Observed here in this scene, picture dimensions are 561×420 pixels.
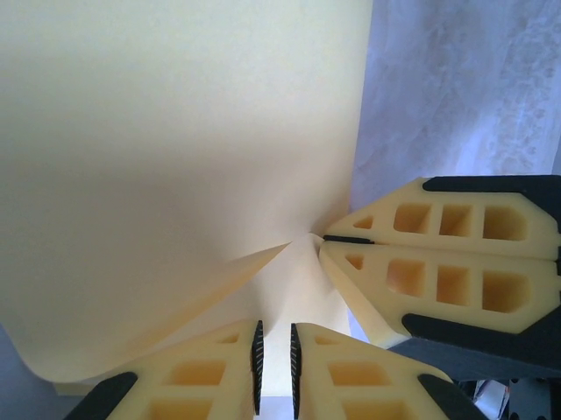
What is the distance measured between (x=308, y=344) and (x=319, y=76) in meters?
0.074

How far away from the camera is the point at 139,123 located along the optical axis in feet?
0.226

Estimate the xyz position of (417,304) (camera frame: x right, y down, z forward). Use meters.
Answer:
(0.037, 0.024, 0.090)

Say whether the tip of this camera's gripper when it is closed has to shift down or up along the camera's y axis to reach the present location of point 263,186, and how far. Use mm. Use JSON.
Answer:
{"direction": "up", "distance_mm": 42}

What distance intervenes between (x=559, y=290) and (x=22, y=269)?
0.114 meters

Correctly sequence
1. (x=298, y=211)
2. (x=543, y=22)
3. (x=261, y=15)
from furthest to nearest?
(x=543, y=22), (x=298, y=211), (x=261, y=15)

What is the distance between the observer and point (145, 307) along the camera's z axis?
79mm

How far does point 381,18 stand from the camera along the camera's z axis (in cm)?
11.7

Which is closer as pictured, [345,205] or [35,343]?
[35,343]

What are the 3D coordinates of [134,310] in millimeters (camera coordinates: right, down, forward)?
(-31, 22, 77)

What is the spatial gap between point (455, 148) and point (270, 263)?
0.491ft

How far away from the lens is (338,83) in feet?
0.357

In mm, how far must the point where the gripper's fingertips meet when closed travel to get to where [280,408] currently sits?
53

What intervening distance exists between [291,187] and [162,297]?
4.8 centimetres

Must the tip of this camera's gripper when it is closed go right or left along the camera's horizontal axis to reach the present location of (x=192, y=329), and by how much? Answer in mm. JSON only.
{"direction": "left", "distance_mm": 21}

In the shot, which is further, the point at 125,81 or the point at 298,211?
the point at 298,211

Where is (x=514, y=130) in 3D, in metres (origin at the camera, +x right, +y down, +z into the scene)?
(0.199, -0.068, 0.282)

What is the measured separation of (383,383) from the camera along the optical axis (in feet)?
0.220

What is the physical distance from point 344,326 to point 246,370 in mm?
87

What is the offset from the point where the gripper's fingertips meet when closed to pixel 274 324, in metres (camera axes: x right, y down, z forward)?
(-0.001, -0.002, 0.007)

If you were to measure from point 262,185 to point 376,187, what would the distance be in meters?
0.065

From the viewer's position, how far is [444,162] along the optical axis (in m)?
0.188

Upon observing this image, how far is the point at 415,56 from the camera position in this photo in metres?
0.139

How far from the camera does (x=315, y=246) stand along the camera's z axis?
11.7 cm

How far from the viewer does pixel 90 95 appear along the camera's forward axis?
6.2 cm

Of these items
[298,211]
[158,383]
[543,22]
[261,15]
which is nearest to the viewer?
[158,383]

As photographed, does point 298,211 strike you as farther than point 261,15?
Yes
